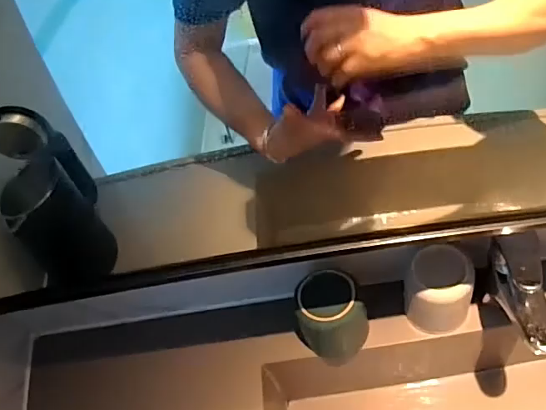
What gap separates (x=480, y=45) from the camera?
0.546 m

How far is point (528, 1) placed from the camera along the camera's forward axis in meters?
0.525

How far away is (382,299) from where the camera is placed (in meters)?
0.587

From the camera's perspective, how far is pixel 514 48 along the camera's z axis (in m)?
0.562

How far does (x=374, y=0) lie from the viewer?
64.1 centimetres

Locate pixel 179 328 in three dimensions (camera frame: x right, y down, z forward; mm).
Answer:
(-124, 153, 639)

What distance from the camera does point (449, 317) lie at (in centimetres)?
56.3

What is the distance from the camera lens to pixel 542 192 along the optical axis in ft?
2.715

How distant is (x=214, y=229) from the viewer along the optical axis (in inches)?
29.78

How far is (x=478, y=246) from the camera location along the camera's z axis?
0.536 meters
